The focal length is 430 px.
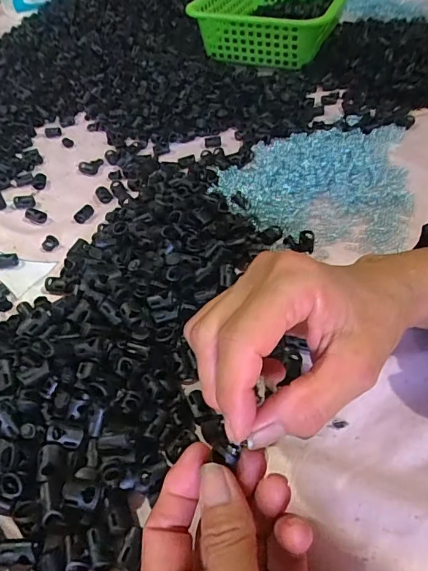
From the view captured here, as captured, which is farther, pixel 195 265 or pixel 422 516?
pixel 195 265

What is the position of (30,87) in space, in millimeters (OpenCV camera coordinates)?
(-258, -278, 600)

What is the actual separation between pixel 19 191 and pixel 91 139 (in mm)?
122

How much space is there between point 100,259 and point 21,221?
0.448 ft

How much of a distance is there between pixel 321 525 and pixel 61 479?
140mm

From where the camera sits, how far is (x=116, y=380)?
10.96 inches

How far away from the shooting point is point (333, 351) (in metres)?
0.204

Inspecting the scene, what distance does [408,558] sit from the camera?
8.58 inches

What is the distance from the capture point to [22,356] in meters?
0.292

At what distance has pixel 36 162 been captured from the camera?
0.500 meters

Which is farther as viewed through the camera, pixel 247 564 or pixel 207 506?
pixel 207 506

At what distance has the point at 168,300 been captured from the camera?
0.312m

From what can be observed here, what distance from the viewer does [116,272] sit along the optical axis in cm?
32.4

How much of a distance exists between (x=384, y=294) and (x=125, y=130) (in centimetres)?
41.3

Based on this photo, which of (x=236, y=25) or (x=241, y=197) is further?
(x=236, y=25)

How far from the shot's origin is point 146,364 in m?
0.294

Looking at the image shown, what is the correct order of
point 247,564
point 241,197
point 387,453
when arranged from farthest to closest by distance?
1. point 241,197
2. point 387,453
3. point 247,564

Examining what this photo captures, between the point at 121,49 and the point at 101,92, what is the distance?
72 mm

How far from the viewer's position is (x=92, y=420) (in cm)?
25.8

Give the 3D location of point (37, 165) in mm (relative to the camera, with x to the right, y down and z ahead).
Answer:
(-205, -139, 498)

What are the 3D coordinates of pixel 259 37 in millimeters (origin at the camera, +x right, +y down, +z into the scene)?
(63, -350, 598)

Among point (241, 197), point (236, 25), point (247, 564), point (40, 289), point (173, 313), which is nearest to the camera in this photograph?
point (247, 564)

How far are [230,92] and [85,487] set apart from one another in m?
0.468
